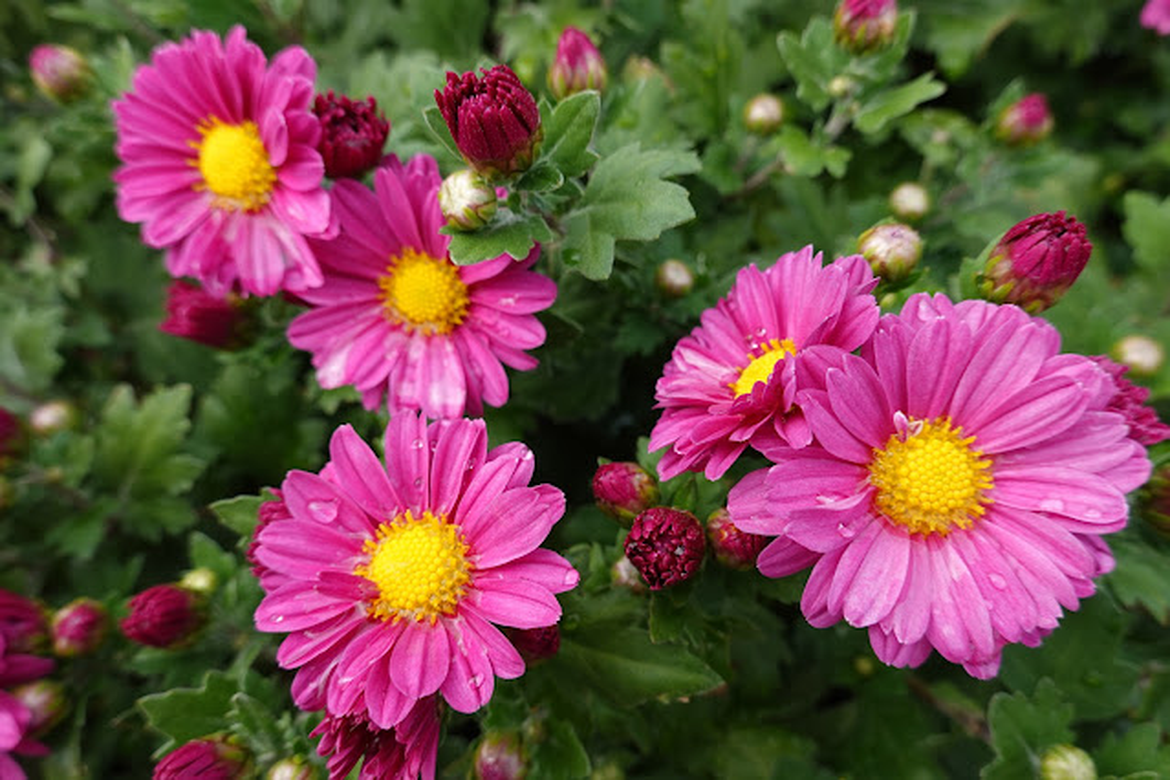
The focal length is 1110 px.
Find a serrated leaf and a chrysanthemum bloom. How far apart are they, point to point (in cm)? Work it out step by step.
Serrated leaf: at (572, 134), depth ≈ 15.9 cm
Chrysanthemum bloom: at (949, 486), depth ≈ 14.7 cm
Offset in the image plane ≈ 7.0 cm
Depth offset = 15.9 − 14.7 = 1.2 cm
Distance = √(offset in the image plane² + depth offset²) = √(7.0² + 1.2²) = 7.1 cm
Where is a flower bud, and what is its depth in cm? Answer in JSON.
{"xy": [1037, 262], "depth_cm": 15.0}
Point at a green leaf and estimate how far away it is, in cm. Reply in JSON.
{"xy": [636, 665], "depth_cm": 16.5}
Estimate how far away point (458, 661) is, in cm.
14.7
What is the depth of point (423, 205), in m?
0.174
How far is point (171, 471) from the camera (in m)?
0.219
